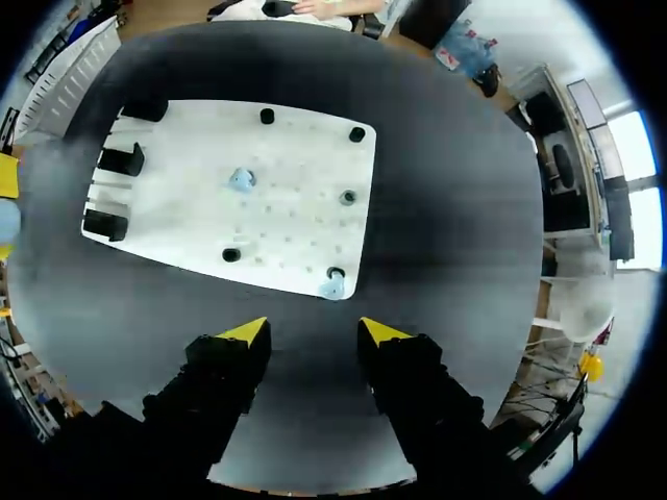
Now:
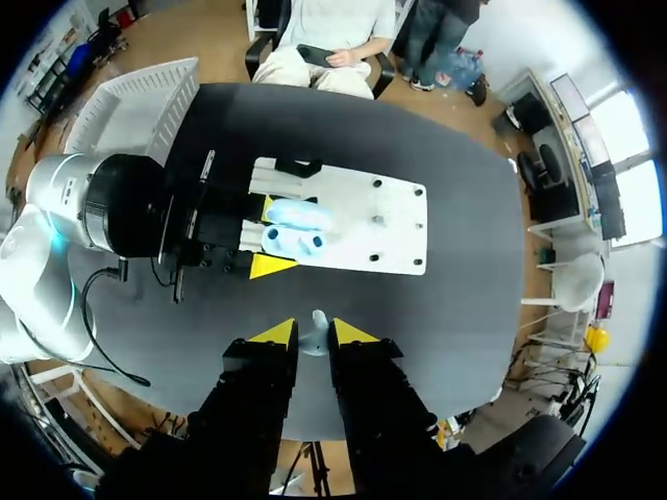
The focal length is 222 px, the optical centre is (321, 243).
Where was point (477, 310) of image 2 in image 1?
[459, 362]
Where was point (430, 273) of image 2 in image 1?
[364, 295]
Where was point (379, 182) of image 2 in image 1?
[272, 115]
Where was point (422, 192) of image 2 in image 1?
[366, 135]
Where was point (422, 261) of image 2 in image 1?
[347, 274]
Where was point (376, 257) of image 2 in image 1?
[235, 255]
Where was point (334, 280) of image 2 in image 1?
[168, 286]
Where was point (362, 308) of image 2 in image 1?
hidden
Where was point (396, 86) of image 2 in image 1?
hidden
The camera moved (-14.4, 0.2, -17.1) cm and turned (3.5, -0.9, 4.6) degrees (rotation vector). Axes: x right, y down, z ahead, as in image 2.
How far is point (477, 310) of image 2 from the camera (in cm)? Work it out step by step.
Match in image 1: (459, 362)
Lens distortion: too large to triangulate
Estimated depth ≈ 36.0 cm
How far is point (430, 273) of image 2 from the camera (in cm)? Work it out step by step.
Match in image 1: (364, 295)
Lens distortion: too large to triangulate
Estimated depth ≈ 35.0 cm
